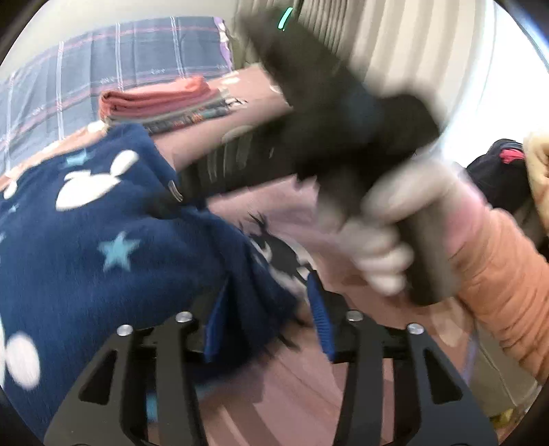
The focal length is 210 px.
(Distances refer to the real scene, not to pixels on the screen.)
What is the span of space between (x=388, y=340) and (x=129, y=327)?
4.14 inches

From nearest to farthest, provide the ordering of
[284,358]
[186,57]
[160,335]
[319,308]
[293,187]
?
[160,335]
[319,308]
[284,358]
[293,187]
[186,57]

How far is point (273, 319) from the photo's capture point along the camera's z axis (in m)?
0.126

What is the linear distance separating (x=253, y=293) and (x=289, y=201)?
11.8 centimetres

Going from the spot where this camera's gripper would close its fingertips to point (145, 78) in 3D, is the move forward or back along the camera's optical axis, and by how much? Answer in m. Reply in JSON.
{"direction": "forward", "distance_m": 0.534}

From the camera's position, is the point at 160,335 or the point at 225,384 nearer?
the point at 160,335

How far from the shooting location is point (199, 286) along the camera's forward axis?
0.112 m

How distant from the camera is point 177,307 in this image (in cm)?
10.1

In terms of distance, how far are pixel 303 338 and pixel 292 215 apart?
11.4 cm

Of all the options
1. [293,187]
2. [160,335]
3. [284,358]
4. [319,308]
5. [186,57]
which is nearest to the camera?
[160,335]

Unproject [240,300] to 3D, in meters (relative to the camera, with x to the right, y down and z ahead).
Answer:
(-0.018, 0.045, 0.119)

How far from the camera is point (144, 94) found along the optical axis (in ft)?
0.791

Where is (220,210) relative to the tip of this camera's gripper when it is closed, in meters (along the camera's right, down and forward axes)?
(-0.049, -0.047, 0.066)

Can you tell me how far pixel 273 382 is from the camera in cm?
10.0

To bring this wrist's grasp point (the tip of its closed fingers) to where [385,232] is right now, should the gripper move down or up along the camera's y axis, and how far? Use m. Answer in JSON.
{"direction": "up", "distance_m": 0.030}

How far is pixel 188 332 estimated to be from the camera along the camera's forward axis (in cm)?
7.0

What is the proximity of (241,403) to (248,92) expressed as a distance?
0.720m

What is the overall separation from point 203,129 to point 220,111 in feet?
0.186

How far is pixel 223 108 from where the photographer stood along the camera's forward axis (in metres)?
0.341

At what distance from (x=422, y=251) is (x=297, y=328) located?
0.093 metres

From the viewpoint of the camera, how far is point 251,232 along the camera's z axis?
0.592ft

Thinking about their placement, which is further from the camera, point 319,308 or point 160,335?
point 319,308

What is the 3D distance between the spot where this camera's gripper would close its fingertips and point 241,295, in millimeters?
22

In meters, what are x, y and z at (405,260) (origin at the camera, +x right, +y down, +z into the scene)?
(0.076, 0.021, 0.103)

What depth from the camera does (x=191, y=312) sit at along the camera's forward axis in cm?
8.2

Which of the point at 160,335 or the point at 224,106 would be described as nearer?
the point at 160,335

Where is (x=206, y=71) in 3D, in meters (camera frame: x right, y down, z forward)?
(-0.343, -0.804, 0.860)
